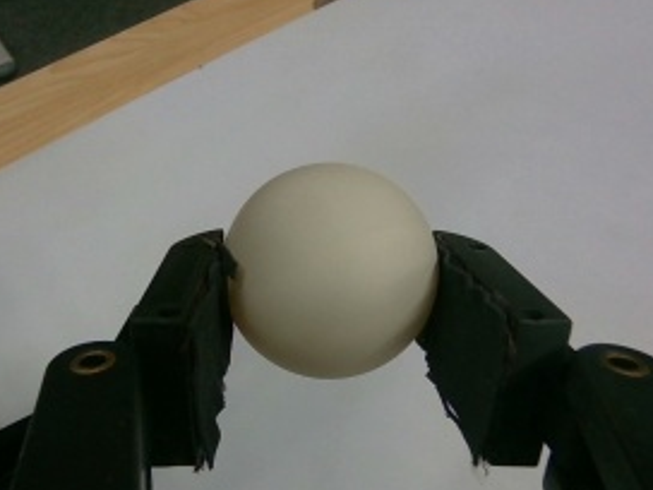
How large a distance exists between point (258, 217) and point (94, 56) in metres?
0.380

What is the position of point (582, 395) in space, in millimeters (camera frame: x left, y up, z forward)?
(-33, -19, 70)

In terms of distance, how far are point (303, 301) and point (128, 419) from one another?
36mm

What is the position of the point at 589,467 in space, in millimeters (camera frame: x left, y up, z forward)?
(-33, -28, 69)

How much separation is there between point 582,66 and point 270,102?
0.751 ft

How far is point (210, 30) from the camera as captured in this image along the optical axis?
0.423 m

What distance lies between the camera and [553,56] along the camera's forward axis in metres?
0.401

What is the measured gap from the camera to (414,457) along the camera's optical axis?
0.243 m

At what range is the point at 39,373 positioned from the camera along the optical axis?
24.6cm

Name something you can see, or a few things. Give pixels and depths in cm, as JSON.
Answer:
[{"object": "cream ball", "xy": [330, 267], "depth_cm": 8.7}]

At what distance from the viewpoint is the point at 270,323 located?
0.297ft

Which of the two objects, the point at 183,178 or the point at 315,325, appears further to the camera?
the point at 183,178

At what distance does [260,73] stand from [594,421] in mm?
347

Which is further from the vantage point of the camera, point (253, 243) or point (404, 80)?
point (404, 80)

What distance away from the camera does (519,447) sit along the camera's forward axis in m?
0.081

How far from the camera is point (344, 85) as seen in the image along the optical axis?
37.0 cm

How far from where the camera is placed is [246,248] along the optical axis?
0.092 meters

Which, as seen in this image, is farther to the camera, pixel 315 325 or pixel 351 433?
pixel 351 433
